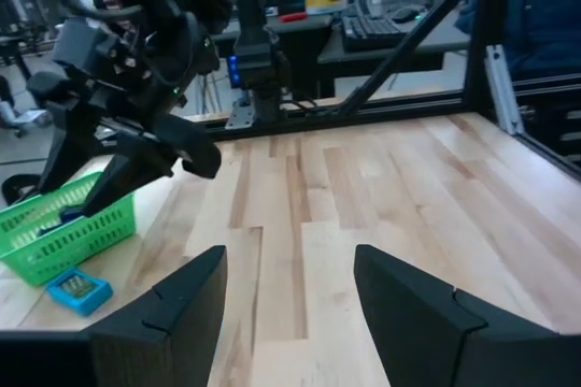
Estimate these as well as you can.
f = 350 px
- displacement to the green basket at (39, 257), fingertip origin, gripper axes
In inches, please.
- left by 9.5 inches; down by 4.9 inches; forward by 8.5 inches
